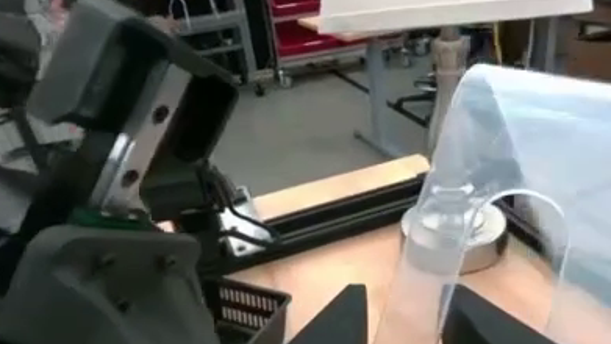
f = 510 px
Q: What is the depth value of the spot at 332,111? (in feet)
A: 11.7
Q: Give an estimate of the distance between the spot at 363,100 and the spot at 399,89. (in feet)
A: 1.0
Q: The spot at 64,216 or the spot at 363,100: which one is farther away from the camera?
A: spot at 363,100
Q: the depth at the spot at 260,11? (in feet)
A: 13.3
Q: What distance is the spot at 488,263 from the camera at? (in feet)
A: 1.7
